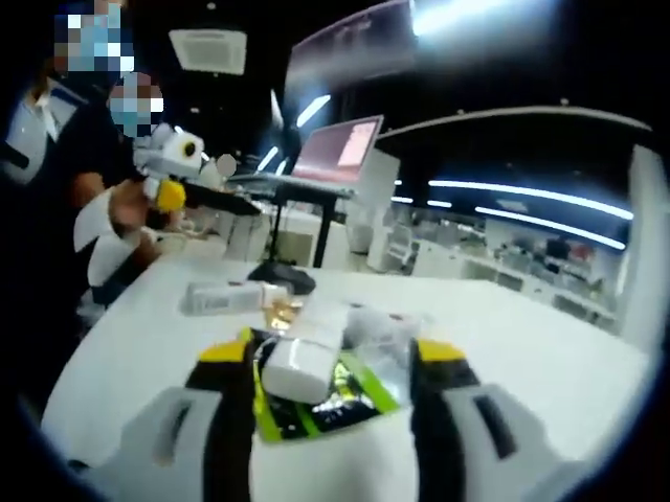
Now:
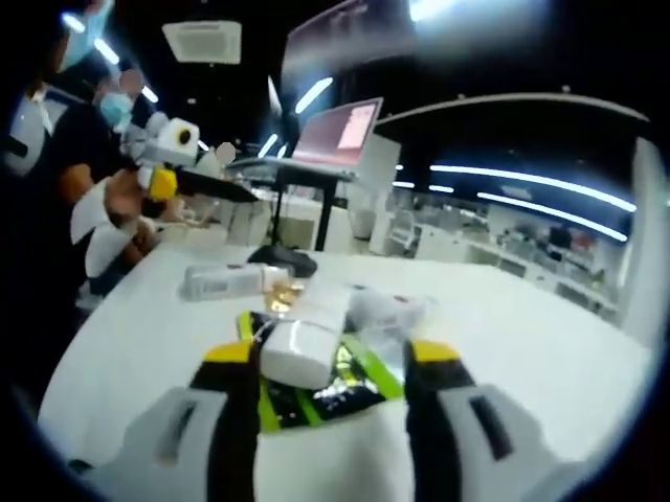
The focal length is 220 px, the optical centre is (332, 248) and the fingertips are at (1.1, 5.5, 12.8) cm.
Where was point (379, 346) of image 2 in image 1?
[375, 363]
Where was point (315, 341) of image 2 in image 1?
[313, 357]
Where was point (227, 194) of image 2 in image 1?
[228, 206]
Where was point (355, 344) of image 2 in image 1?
[352, 361]
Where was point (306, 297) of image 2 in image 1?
[304, 314]
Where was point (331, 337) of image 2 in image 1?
[329, 354]
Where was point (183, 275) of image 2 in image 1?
[185, 290]
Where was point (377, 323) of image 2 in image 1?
[373, 340]
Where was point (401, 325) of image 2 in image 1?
[396, 342]
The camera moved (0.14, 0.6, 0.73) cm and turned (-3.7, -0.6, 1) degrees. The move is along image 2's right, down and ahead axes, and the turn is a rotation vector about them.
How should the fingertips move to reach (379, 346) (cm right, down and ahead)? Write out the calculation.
Same point in image 1: (375, 363)
Lens distortion: too large to triangulate
Depth by eye ~ 17.5 cm
Right of the camera ~ 4.1 cm
Down from the camera ~ 8.6 cm
Offset = (right, down, depth) - fingertips = (4.1, 8.6, 17.5) - (1.1, 5.5, 12.8) = (3.0, 3.1, 4.7) cm
Is that point where the fingertips would close? no
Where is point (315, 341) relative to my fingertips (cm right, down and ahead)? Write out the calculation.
Same point in image 1: (313, 357)
Lens distortion: small
Corrected for the turn = (313, 357) rotated by (3.7, 0.6, -1) degrees = (318, 340)
Disparity in x = 318 - 315 = 3 px, too small to triangulate
Depth by eye ~ 12.3 cm
Right of the camera ~ -1.0 cm
Down from the camera ~ 5.6 cm
Offset = (right, down, depth) - fingertips = (-1.0, 5.6, 12.3) - (1.1, 5.5, 12.8) = (-2.1, 0.1, -0.5) cm
Is that point where the fingertips would close? maybe
